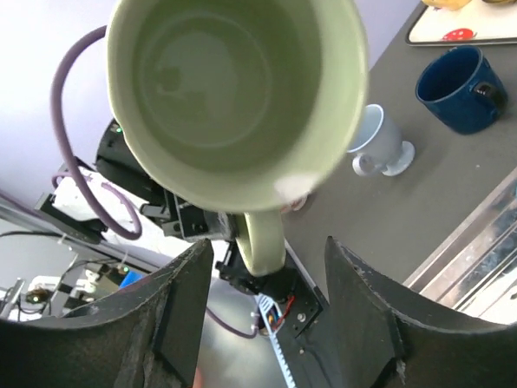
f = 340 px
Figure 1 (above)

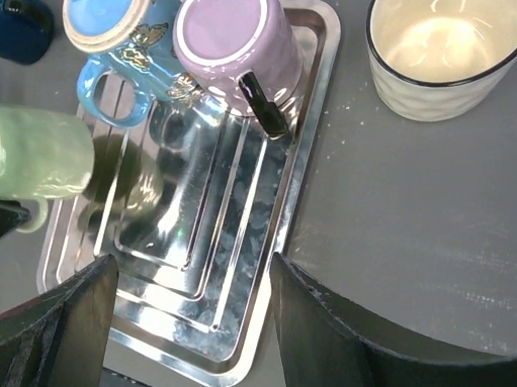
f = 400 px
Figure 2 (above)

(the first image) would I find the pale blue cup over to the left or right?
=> right
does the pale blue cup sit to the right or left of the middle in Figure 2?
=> left
